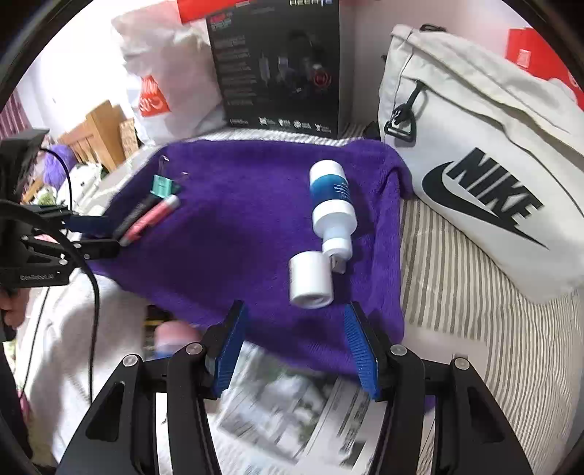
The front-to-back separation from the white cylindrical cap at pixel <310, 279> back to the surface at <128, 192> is 9 centimetres.
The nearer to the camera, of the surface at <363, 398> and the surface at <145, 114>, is the surface at <363, 398>.
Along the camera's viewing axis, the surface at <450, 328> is 14 centimetres out.
